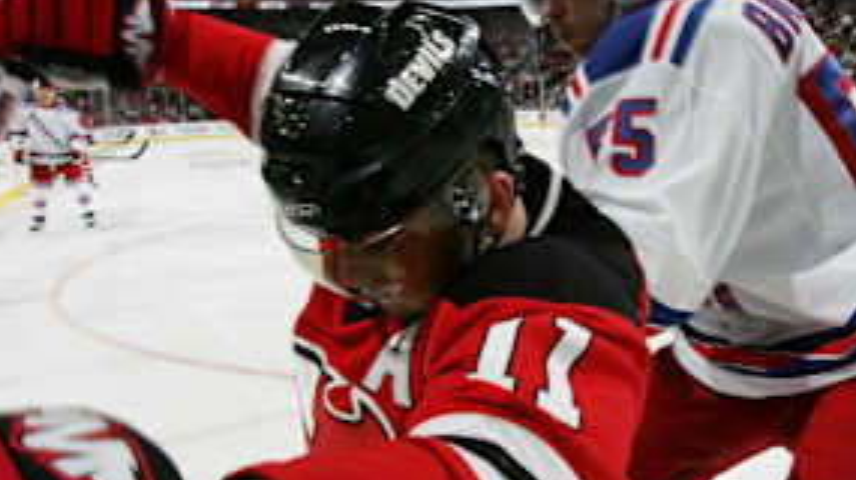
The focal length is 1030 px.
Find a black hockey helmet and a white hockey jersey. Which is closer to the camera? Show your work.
Black hockey helmet: pixel (379, 118), depth ~ 101.3 cm
White hockey jersey: pixel (752, 190), depth ~ 135.1 cm
Depths: 101.3 < 135.1
Closer: black hockey helmet
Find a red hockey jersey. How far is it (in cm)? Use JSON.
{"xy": [470, 460], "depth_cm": 78.9}
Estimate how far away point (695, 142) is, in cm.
131.6
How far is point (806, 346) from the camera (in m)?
1.56
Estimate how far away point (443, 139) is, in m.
1.05
